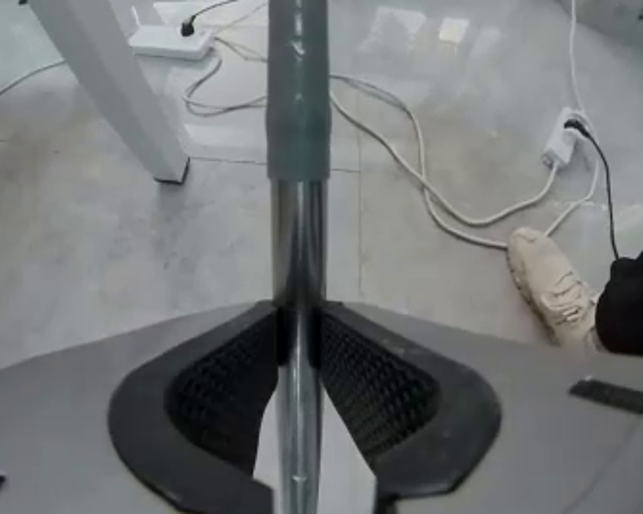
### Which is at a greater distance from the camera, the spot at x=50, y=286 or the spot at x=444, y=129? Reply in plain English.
The more distant is the spot at x=444, y=129.

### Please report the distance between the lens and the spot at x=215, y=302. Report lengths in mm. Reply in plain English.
Roughly 418 mm.

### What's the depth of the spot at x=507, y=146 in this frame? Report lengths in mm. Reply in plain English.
Depth: 532 mm.

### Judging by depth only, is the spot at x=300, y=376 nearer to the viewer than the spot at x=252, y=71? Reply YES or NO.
YES

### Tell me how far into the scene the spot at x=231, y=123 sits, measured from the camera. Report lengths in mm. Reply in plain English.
Estimated at 481 mm.

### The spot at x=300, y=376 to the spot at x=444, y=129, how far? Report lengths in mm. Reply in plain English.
The distance is about 563 mm.

